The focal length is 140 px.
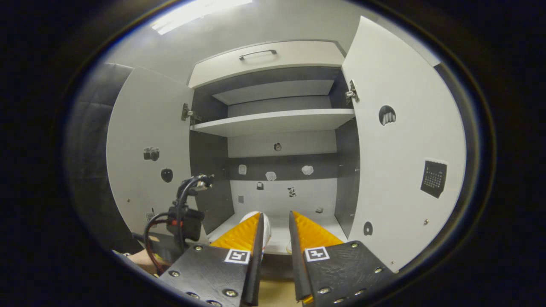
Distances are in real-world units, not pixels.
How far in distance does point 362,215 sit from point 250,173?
52.2cm

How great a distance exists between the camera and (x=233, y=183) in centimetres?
66.5

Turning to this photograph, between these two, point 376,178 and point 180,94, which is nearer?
point 376,178

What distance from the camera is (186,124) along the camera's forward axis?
0.362 metres

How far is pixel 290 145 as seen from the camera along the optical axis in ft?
2.063

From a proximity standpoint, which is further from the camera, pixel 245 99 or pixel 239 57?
pixel 245 99

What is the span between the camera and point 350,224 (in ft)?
1.121

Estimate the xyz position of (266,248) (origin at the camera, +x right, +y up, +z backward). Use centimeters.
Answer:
(-2.4, -34.4, -35.7)

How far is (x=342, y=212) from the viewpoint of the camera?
449 millimetres

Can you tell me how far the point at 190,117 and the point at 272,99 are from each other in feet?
1.307

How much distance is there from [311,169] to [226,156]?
1.350 feet

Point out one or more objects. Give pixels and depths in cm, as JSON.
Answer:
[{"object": "handle", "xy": [259, 54], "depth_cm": 32.5}]

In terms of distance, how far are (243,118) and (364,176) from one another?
360 mm

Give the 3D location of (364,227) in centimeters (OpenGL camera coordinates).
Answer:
(21.2, -18.8, -22.9)

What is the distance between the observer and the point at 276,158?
2.091 ft

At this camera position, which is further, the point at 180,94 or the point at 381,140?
the point at 180,94

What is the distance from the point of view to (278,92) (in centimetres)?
53.5

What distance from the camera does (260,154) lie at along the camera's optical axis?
65.0cm
